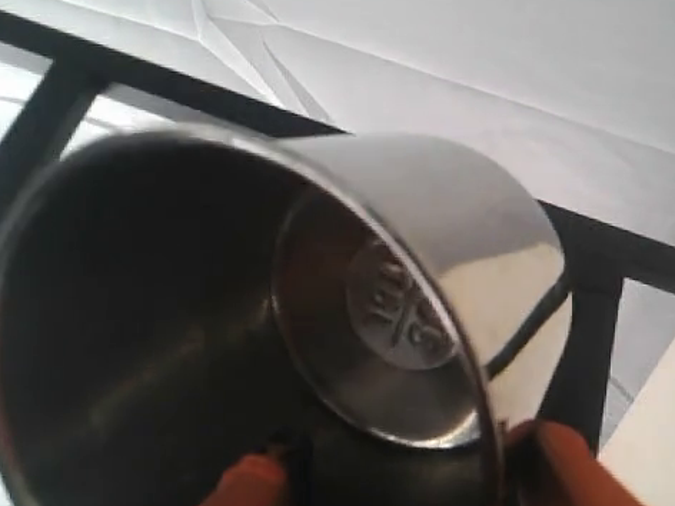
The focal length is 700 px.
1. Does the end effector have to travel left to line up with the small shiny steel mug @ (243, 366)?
yes
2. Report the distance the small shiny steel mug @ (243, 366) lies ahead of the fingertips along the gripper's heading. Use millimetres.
Estimated 42 millimetres.
